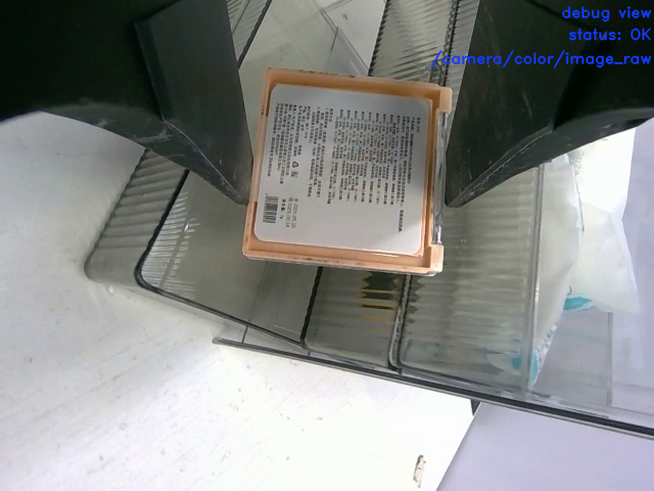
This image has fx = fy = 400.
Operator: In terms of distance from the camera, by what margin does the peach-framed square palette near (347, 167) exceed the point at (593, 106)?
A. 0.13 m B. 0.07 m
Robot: B
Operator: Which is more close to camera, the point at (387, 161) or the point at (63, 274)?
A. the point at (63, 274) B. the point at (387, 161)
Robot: B
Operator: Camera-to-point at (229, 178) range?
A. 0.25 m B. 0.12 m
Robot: B
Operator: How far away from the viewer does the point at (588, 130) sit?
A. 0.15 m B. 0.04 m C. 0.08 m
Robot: C
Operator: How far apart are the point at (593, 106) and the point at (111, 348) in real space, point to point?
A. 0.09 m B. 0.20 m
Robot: B
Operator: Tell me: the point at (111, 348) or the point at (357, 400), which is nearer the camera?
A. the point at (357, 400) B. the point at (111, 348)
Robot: B
